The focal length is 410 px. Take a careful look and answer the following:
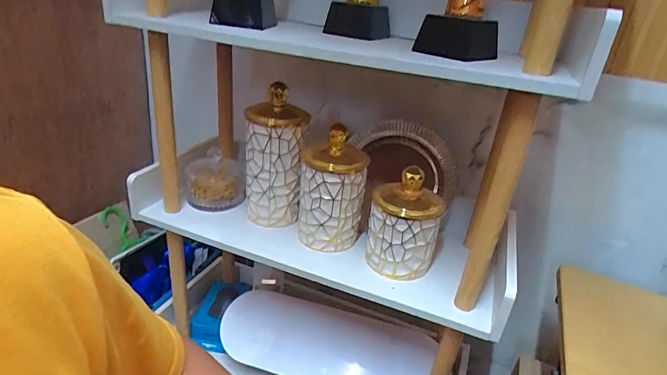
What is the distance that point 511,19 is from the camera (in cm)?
52.5

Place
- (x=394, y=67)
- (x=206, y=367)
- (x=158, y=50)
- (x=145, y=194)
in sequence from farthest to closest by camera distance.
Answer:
(x=145, y=194), (x=158, y=50), (x=394, y=67), (x=206, y=367)

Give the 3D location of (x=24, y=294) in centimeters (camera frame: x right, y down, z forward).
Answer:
(-14.4, 5.0, 19.1)

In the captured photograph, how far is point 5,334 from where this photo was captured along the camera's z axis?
0.183m

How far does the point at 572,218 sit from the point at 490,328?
1.259 ft

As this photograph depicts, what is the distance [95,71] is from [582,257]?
119.4 cm

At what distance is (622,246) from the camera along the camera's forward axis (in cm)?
74.6

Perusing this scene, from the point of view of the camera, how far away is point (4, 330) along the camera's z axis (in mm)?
182

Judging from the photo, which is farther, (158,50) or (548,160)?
(548,160)

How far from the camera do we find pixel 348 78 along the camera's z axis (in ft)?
2.799

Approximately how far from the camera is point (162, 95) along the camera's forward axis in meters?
0.641

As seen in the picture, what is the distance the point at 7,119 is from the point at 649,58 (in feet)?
4.058

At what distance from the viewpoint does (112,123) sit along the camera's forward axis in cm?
112.7

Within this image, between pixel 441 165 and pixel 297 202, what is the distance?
28.2 cm

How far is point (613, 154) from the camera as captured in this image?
28.14 inches

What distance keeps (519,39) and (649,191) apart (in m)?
0.381

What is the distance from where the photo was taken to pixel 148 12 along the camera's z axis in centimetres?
60.6

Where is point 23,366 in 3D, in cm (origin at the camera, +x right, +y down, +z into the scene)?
(-14.1, 8.2, 18.7)

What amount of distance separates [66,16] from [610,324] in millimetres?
1212

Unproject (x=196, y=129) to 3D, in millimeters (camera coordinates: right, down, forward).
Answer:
(-306, -130, 916)

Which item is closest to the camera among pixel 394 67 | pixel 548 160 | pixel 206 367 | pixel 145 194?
pixel 206 367

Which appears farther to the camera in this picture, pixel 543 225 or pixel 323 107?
pixel 323 107

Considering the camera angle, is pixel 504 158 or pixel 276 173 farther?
pixel 276 173
